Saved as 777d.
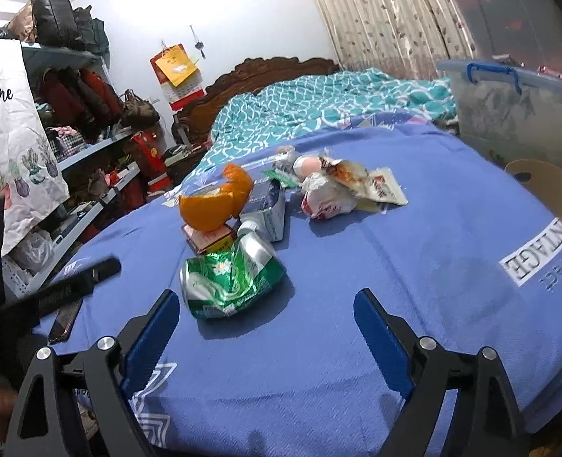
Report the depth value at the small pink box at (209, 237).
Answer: 33.6 cm
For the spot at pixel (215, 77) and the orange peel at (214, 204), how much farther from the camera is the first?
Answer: 175.3 cm
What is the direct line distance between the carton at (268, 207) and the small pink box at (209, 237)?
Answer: 10.1 cm
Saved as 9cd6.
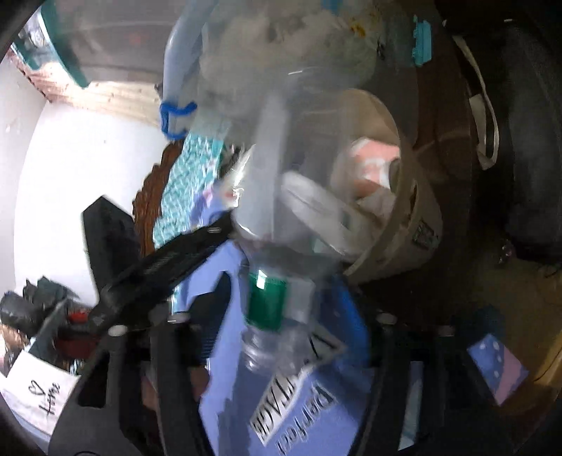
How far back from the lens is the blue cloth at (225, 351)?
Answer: 26.0 cm
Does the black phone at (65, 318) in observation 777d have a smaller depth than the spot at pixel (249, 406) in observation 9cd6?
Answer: No
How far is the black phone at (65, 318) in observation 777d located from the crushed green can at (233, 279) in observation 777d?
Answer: 37.2 cm
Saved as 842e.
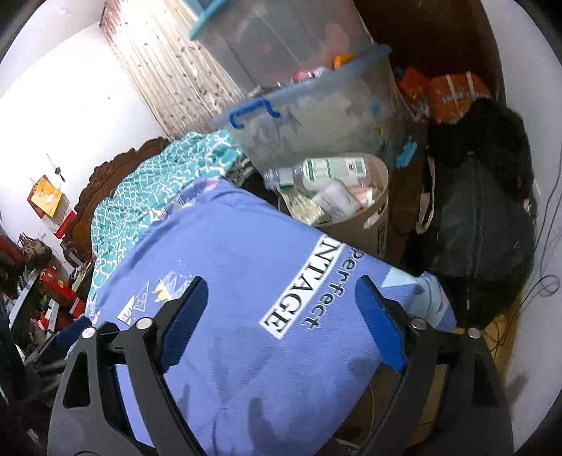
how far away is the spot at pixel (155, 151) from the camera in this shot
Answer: 212.5 cm
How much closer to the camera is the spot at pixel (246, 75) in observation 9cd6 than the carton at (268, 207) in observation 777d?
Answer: 8.9 cm
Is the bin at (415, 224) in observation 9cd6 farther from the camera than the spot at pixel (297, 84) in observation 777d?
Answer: No
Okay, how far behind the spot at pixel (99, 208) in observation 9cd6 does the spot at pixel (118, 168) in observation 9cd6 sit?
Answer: 180.2 cm
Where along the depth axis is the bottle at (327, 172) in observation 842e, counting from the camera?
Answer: 38.3 cm
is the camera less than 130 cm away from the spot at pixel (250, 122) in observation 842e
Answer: Yes
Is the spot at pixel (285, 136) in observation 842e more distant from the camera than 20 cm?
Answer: Yes
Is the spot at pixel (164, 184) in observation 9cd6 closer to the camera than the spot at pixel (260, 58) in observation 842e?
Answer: No
